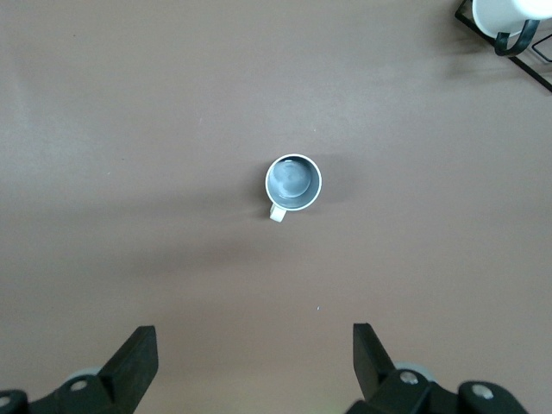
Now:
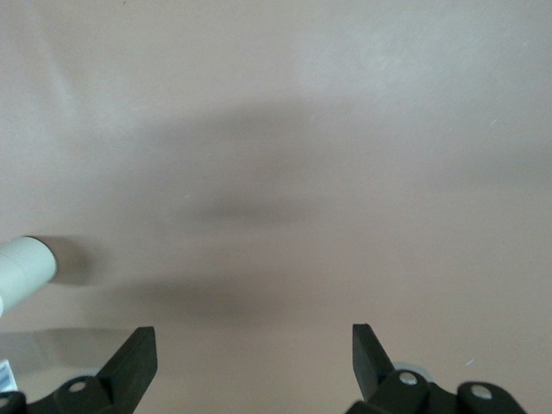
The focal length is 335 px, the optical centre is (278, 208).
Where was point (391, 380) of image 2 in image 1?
on the gripper
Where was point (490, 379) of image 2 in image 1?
[337, 316]
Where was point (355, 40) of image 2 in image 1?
[230, 68]
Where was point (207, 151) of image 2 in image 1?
[128, 137]
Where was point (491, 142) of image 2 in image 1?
[318, 138]
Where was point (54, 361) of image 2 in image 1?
out of view
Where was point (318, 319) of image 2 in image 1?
[209, 271]
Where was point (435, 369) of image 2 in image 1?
[298, 311]
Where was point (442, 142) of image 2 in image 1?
[288, 136]
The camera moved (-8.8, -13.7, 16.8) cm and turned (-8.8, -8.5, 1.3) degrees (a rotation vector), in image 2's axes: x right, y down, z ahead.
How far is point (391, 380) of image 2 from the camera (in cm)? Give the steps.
In image 1: it moves with the camera, so can't triangulate
Depth ~ 10.5 cm
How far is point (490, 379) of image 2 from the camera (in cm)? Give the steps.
In image 1: (337, 316)
Lens distortion: small
Without the rotation = (337, 316) rotated by (8.8, 8.5, -1.3) degrees = (389, 262)
Parallax in y = 262 - 379 = -117 px
Pixels from centre = 262 - 208 = 54 px
Depth = (focal length * move down - pixels from centre * move ahead) / parallax = (335 * (-13.7) - 54 * 16.8) / (-117) = (-4589.5 - 907.2) / (-117) = -5496.7 / (-117) = 47.0 cm
